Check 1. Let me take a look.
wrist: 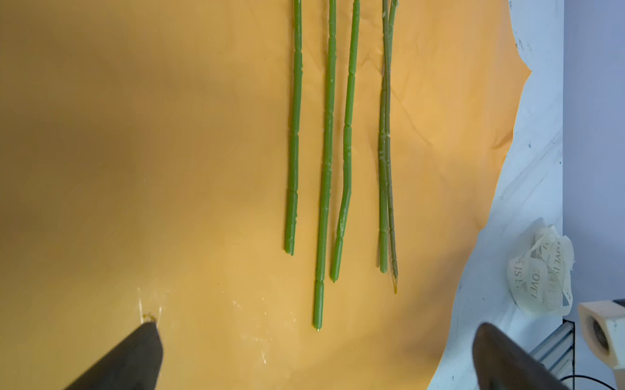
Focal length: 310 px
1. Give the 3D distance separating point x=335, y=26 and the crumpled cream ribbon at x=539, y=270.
0.466 meters
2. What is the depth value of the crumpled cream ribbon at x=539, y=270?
0.468 meters
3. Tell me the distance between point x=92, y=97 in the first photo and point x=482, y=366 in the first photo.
0.174 meters
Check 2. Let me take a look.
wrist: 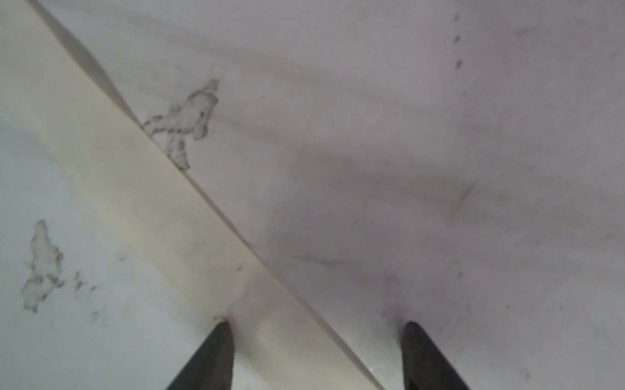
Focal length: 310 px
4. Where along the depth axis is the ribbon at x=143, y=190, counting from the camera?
0.091 meters
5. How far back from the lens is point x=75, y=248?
0.096 meters
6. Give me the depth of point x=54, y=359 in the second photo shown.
0.107 meters
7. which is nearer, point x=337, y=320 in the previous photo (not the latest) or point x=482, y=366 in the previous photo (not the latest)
point x=482, y=366 in the previous photo (not the latest)
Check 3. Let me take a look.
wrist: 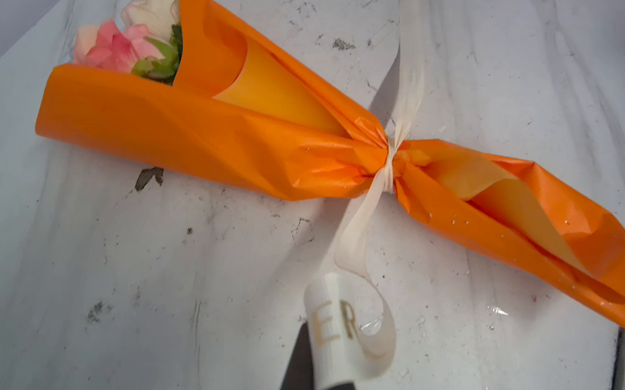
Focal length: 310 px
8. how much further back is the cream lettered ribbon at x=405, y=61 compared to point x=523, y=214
0.149 meters
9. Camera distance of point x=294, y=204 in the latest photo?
0.308 meters
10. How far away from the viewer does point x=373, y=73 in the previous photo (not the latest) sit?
0.080 meters
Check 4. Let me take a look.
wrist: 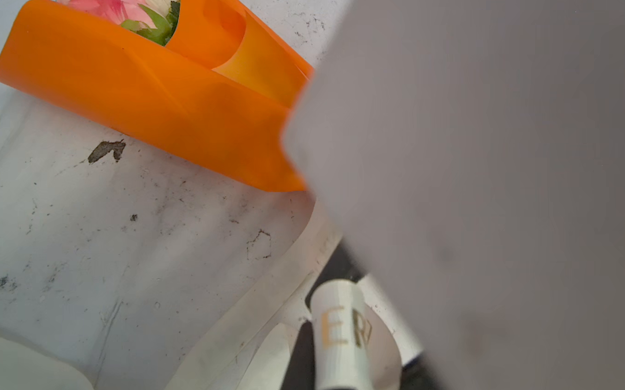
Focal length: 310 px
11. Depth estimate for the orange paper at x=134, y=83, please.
0.227 meters
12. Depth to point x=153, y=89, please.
0.225 meters
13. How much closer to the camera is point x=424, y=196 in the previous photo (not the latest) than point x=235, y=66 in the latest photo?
0.041 meters
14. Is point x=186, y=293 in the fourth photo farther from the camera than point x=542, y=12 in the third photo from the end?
yes
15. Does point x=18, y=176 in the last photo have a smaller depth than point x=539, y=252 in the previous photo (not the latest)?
no
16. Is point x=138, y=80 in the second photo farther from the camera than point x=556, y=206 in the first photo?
no
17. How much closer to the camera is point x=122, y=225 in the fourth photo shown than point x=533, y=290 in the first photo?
0.196 meters
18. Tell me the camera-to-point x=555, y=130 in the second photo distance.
0.081 meters
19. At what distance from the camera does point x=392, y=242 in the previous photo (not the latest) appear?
0.289 meters
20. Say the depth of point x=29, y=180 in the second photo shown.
0.092 meters
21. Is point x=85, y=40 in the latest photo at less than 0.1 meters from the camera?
no
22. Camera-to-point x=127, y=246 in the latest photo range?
0.260 meters
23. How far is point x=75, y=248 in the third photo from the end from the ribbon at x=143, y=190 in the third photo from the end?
0.028 meters
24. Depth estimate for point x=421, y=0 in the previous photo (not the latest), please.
0.374 meters
